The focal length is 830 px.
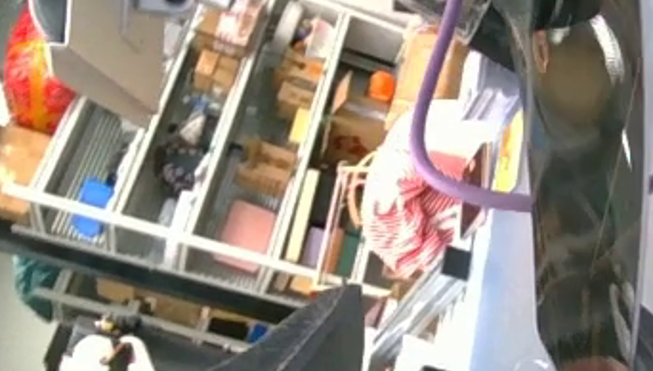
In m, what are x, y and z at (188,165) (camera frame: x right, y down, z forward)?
(-0.611, -0.088, 4.012)

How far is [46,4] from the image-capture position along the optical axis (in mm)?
616

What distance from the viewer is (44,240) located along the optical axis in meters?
3.837

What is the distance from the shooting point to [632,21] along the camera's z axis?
0.337 ft

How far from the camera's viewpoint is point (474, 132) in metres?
0.817

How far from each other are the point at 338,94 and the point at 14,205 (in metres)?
1.624

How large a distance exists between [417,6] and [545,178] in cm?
64.0

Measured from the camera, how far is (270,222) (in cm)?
396.2

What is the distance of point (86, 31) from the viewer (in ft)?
2.150

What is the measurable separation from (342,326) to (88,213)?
3.697m

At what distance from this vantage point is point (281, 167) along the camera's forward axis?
13.533 ft

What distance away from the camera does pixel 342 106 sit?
14.456 feet

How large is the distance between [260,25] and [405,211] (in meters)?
3.066

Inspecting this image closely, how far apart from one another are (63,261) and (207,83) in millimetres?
1191

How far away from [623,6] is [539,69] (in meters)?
0.015

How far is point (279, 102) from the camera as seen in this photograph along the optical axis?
445.9 centimetres

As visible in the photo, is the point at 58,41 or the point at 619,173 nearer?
the point at 619,173

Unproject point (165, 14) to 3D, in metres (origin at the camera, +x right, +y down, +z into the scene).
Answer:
(-0.143, -0.158, 0.814)

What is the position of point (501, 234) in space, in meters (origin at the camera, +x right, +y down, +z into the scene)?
(0.150, 0.042, 0.691)
